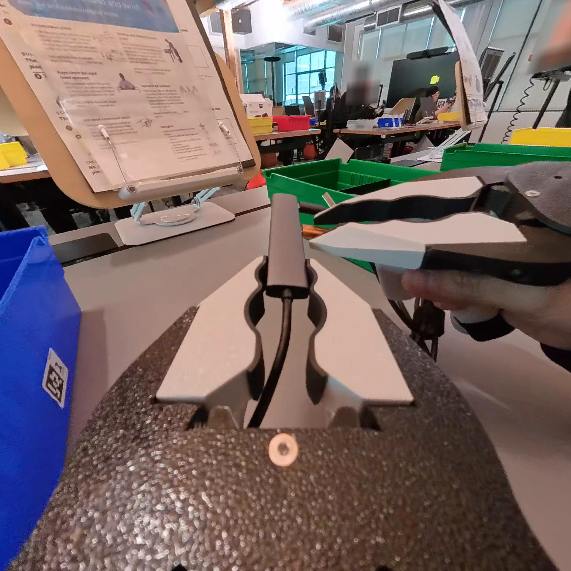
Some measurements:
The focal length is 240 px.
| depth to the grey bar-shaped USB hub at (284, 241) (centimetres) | 14.6 |
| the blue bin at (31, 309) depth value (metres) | 0.176 |
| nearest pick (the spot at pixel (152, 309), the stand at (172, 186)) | spot at pixel (152, 309) |
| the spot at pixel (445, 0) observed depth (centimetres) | 499.8 |
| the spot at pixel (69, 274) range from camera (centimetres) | 36.1 |
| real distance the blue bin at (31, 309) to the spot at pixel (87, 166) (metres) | 0.250 |
